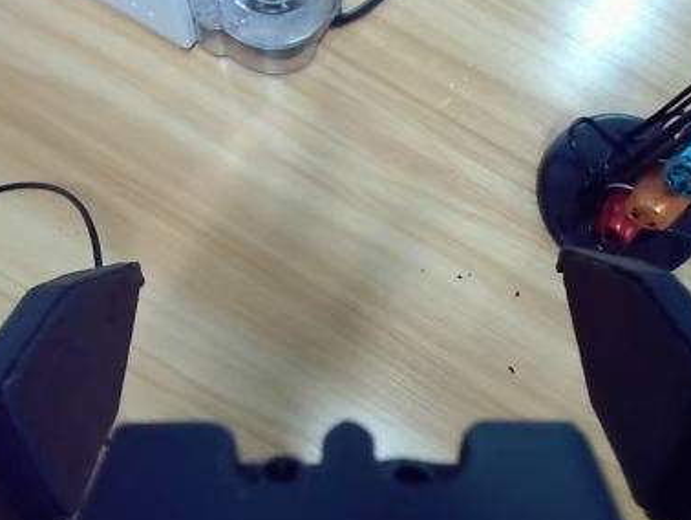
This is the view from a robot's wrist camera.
distance camera the spot at pixel (196, 121) 33.7 centimeters
Estimate the distance between the camera and the spot at pixel (527, 330). 32.5 centimeters
How far away does the spot at pixel (399, 74) sit from the point where this was shot? 36.1 centimeters
is the spot at pixel (0, 374) more distant from the lens than the spot at pixel (445, 55)
Return a boolean. False
how far away is the spot at pixel (97, 368) from the camera in this shot 9.8 centimeters
camera to the spot at pixel (130, 94) distance pls 33.7 centimeters
